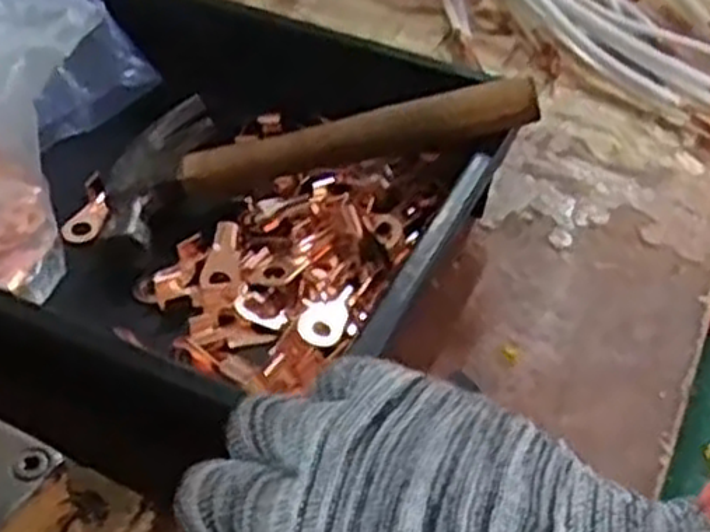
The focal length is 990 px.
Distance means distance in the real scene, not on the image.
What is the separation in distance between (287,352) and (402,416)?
0.21 metres

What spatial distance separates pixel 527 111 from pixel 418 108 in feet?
0.17

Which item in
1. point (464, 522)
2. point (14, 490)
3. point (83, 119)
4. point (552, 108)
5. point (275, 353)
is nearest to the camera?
point (464, 522)

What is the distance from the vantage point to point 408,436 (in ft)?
0.74

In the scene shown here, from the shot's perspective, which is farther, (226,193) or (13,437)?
(226,193)

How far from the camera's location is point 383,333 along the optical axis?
0.39 m

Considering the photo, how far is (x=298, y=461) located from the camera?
222mm

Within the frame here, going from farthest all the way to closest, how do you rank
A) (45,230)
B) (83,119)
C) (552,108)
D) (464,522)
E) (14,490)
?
(552,108), (83,119), (45,230), (14,490), (464,522)

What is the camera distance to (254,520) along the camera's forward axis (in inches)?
8.42

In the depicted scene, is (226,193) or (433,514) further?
(226,193)

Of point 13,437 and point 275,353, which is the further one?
point 275,353

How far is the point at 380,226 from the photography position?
496mm

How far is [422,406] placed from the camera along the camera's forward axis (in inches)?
9.14

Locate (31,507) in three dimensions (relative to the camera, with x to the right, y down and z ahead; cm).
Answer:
(-9.8, 7.3, 30.1)

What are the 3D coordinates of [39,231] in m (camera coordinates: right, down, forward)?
(-0.152, -0.016, 0.479)

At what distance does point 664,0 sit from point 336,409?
57.3 cm

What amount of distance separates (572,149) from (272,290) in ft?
0.71

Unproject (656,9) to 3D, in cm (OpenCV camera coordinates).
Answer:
(21.6, -18.4, 71.1)

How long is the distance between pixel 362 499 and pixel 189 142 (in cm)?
34.7

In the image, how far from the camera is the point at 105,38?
558mm

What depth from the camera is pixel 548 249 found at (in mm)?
514

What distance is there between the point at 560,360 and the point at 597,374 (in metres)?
0.02

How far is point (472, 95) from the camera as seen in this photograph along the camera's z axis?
1.511ft
